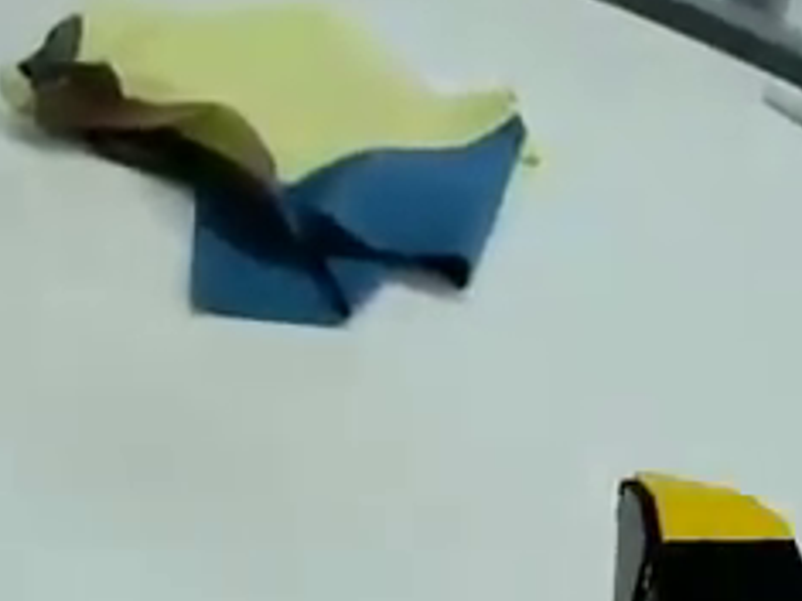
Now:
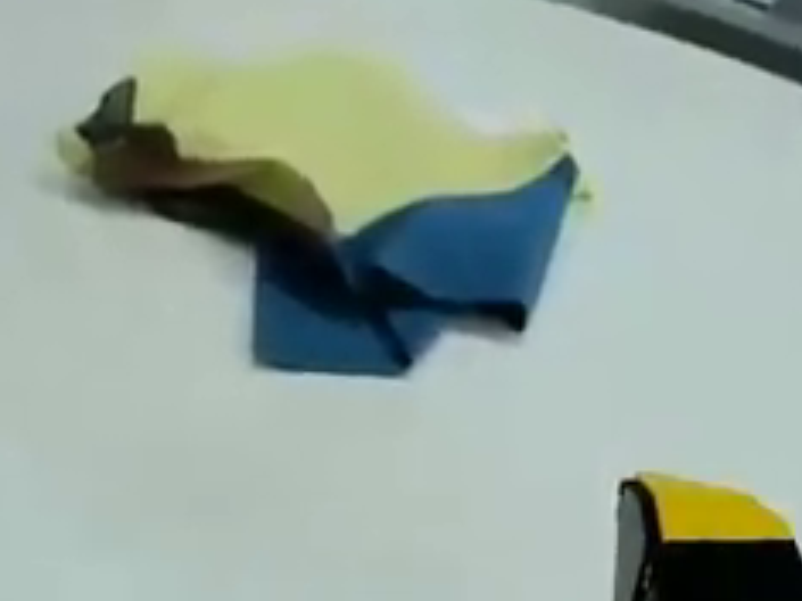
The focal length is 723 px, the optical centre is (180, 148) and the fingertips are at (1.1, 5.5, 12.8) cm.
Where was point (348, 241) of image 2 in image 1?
[291, 189]
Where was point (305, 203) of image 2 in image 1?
[248, 149]
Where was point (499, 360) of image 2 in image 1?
[442, 316]
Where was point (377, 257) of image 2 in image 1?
[320, 205]
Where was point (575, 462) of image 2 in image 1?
[524, 428]
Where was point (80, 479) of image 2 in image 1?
[15, 427]
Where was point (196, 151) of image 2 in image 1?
[139, 93]
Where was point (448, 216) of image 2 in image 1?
[394, 169]
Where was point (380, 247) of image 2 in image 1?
[323, 196]
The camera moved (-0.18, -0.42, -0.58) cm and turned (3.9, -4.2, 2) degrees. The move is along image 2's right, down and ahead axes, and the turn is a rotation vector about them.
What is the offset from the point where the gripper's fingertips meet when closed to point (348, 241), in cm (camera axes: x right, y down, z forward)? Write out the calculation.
Same point in image 1: (291, 189)
Lens distortion: small
With the camera's turn undone = (291, 189) rotated by (-3.9, 4.2, -2) degrees = (349, 235)
Shift in y = 235 - 241 = -6 px, too small to triangulate
Depth by eye ~ 32.6 cm
Right of the camera ~ 7.8 cm
Down from the camera ~ 4.3 cm
From the fingertips = (right, down, depth) - fingertips = (7.8, 4.3, 32.6) - (1.1, 5.5, 12.8) = (6.7, -1.2, 19.8) cm
Would closing now pinch that exact spot? no
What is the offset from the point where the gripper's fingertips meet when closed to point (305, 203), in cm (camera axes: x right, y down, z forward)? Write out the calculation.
Same point in image 1: (248, 149)
Lens distortion: small
With the camera's turn undone = (248, 149) rotated by (-3.9, 4.2, -2) degrees = (303, 195)
Shift in y = 195 - 203 = -8 px, too small to triangulate
Depth by eye ~ 34.2 cm
Right of the camera = (x - centre x) * depth / focal length = (305 - 180) * 34.2 / 723 = 5.9 cm
Down from the camera = (y - centre y) * depth / focal length = (203 - 148) * 34.2 / 723 = 2.6 cm
From the fingertips = (right, down, depth) - fingertips = (5.9, 2.6, 34.2) - (1.1, 5.5, 12.8) = (4.8, -2.9, 21.4) cm
Would closing now pinch that exact spot? no
